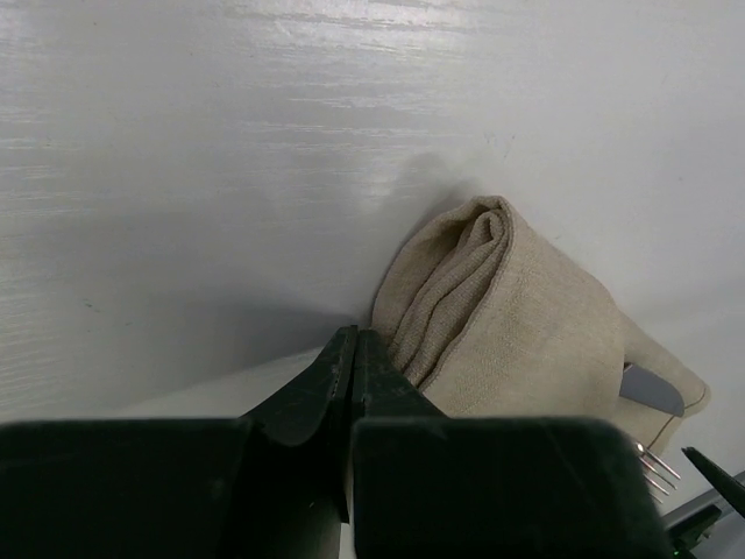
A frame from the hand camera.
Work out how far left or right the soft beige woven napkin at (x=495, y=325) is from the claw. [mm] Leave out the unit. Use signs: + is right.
+41
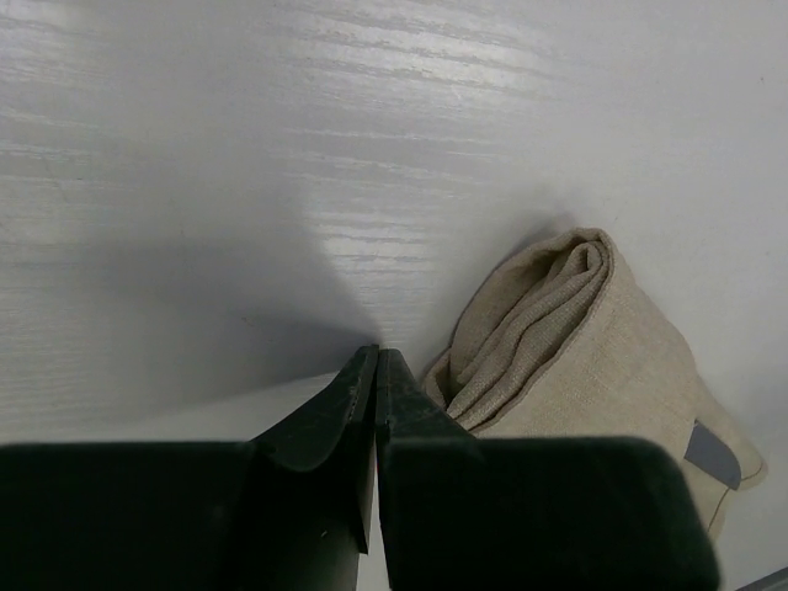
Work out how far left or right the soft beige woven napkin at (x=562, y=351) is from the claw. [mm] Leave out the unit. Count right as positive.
+52
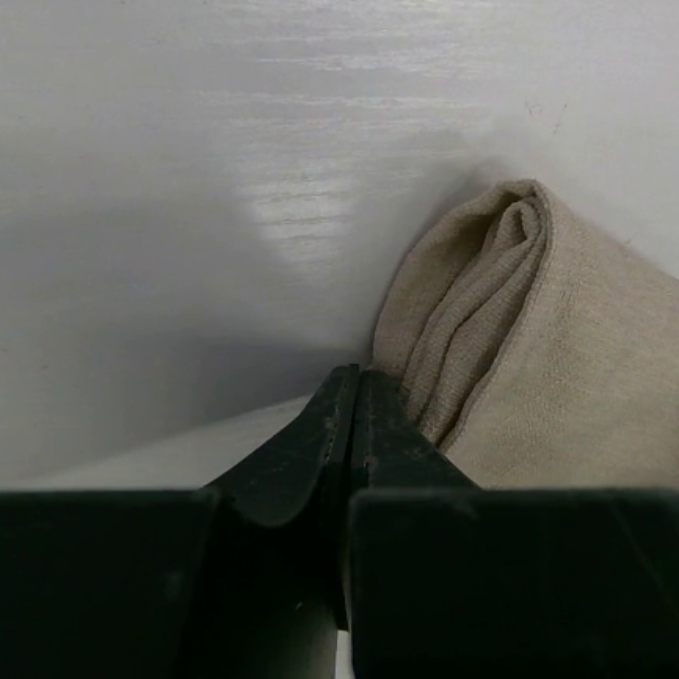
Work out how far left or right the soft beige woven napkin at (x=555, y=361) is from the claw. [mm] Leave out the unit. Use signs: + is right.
+44
